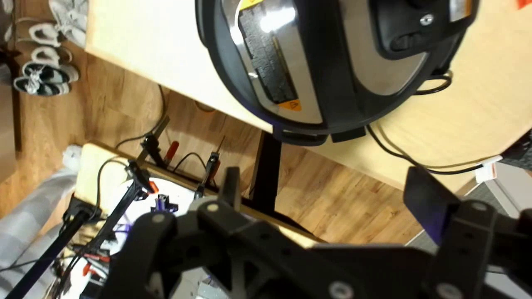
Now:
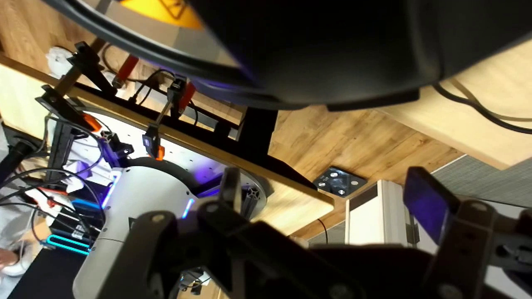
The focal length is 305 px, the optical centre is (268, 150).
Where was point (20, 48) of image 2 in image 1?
[38, 147]
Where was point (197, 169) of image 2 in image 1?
hidden
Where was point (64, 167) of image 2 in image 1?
[113, 229]
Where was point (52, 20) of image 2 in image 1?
[76, 122]
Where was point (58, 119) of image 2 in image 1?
[132, 185]
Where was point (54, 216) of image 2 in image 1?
[83, 285]
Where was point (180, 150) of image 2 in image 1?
hidden
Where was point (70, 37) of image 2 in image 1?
[88, 137]
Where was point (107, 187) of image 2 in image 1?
hidden
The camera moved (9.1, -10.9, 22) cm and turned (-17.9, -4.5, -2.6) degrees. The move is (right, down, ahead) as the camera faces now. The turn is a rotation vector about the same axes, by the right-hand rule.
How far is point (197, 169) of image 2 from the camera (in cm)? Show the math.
Match in image 1: hidden, so can't triangulate
Estimated depth ≈ 60.5 cm
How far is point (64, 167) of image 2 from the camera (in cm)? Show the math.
Match in image 1: (113, 229)
Lens distortion: small
Without the rotation = (113, 229) rotated by (17.9, 4.5, 2.6) degrees = (145, 125)
Shift in x = 145 − 64 = 81 px
Pixels from centre = 145 − 268 = -123 px
Depth = (focal length × move right − pixels from centre × move ahead) ÷ shift = (305 × 9.1 − (-123) × 22) ÷ 81 = (2775.5 − (-2706)) ÷ 81 = 5481.5 ÷ 81 = 67.7 cm
